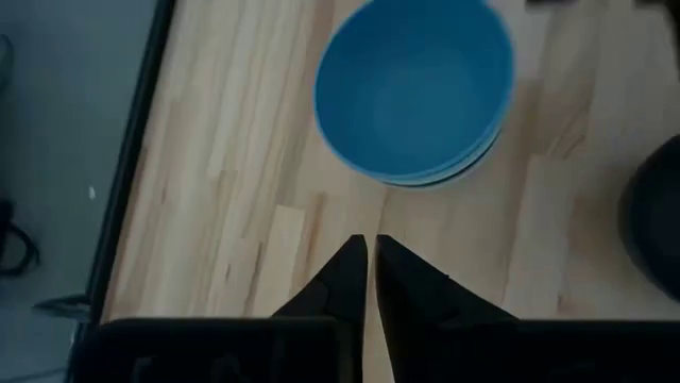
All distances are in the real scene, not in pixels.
Operator: How far is the point at (554,247) located from the point at (40,65)?
Robot: 2598 millimeters
Operator: How far is the point at (80,82) located from the point at (252,53)?
Robot: 1873 millimeters
Operator: How far is the point at (272,294) located from the point at (660,43)?
Robot: 485 millimeters
Operator: What is the distance between the camera and the point at (40,65)?
Robot: 1919 millimeters
Operator: Is the point at (80,82) farther from the camera than the point at (660,43)? Write 1 for yes and 0 for no.
Robot: 1
Operator: The point at (272,294) or the point at (554,247), farther from camera?
Robot: The point at (272,294)
Operator: how far past the point at (557,260) is the point at (252,53), depth-wise
Robot: 144 millimeters
